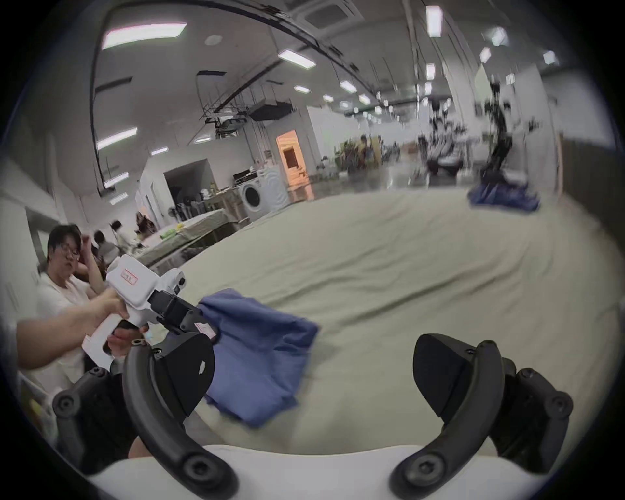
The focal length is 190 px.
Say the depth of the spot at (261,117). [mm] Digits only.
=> 5898
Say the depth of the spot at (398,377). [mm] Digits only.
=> 169
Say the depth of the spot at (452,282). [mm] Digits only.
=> 263
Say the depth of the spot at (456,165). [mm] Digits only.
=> 2690
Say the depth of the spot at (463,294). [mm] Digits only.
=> 233
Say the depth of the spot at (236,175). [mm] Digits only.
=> 6993
